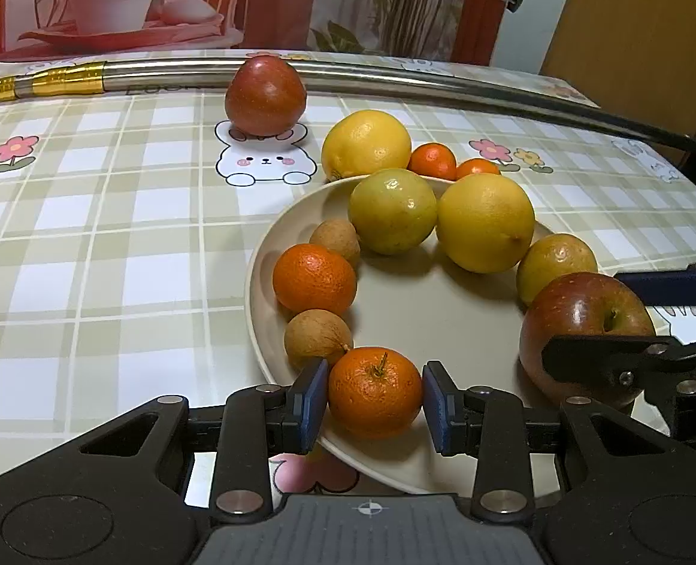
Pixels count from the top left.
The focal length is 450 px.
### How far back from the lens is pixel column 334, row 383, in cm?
roughly 13.5 centimeters

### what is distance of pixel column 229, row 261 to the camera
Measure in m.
roughly 0.222 meters

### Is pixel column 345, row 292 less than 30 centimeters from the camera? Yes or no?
yes

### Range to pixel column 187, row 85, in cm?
roughly 35.5 centimeters

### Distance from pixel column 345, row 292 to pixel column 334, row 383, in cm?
roughly 5.5 centimeters

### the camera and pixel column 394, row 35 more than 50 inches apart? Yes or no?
no

